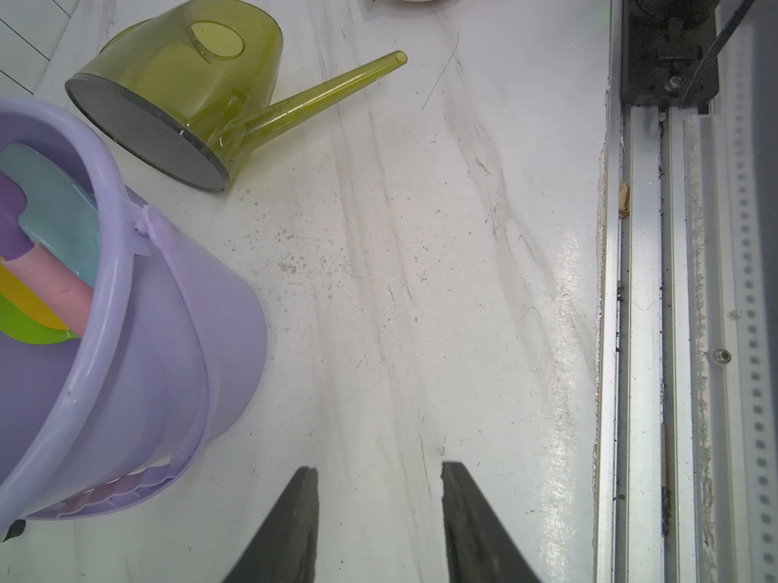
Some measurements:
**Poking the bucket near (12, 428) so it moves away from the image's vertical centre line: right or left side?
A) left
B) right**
B

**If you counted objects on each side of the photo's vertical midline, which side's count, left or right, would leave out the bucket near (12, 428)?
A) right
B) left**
A

